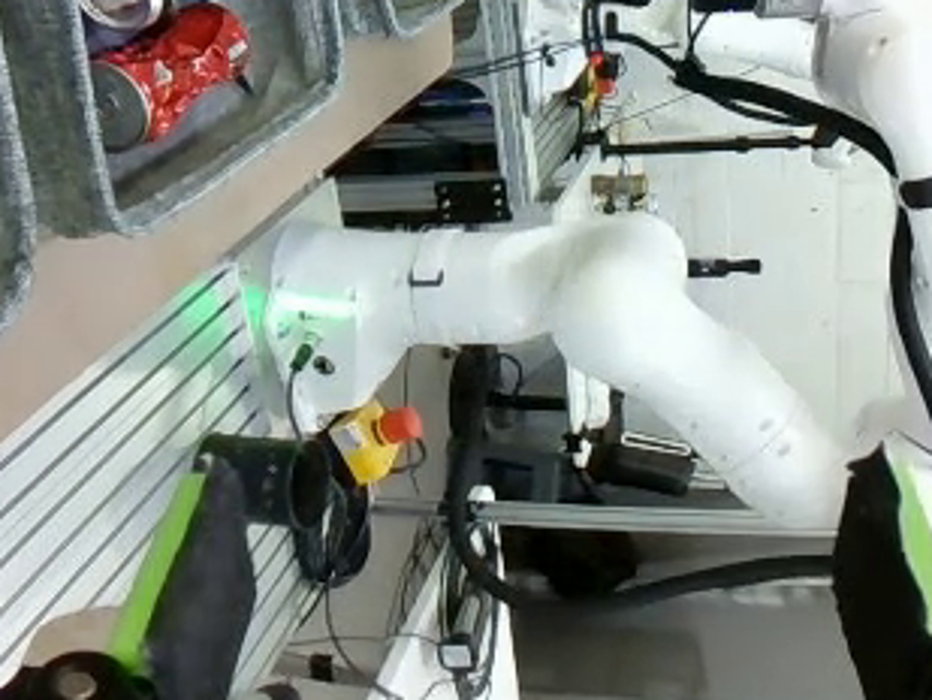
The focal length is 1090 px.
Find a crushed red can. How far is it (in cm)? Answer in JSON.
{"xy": [152, 82], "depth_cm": 54.2}
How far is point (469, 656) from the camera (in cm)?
127.0
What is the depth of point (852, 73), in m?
0.826
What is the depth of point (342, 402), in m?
1.093
